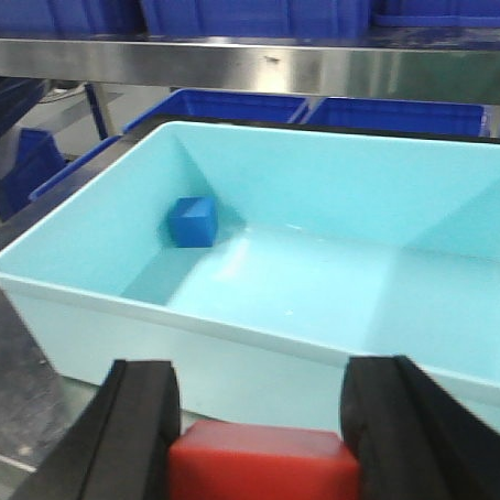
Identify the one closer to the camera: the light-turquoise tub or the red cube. The red cube
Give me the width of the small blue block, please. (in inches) About 1.9 in
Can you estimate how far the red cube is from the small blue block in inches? About 16.0 in
